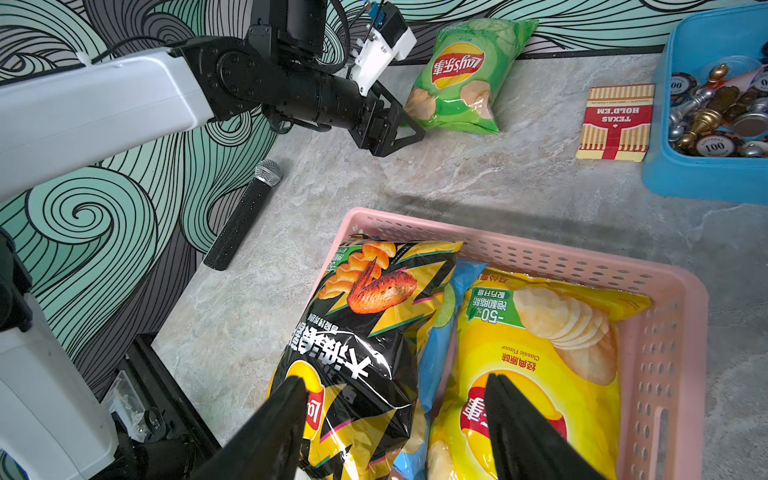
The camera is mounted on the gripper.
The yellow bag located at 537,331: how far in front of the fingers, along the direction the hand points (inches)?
4.5 in or so.
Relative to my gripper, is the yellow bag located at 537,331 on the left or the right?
Easy: right.
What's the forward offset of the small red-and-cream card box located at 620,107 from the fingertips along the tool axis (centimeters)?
Still 29.5 cm.
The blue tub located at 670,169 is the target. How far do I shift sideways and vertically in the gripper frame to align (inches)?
The in-plane displacement from the gripper axis to the blue tub located at 670,169 amounts to 10.6 in to the right and 1.0 in up.
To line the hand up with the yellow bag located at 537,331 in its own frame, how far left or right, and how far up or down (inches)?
To line the gripper up with the yellow bag located at 537,331 in its own frame, it should move 5.0 in to the right and 3.3 in down.
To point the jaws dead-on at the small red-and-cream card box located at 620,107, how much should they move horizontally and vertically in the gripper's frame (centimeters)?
The sideways and vertical offset from the gripper's axis to the small red-and-cream card box located at 620,107 is 27.3 cm to the right and 7.4 cm up.
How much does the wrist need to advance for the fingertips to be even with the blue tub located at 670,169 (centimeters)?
Around 20.1 cm forward.
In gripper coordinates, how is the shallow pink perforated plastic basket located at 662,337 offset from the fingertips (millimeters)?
Move the gripper 215 mm to the right, 74 mm down and 97 mm forward.
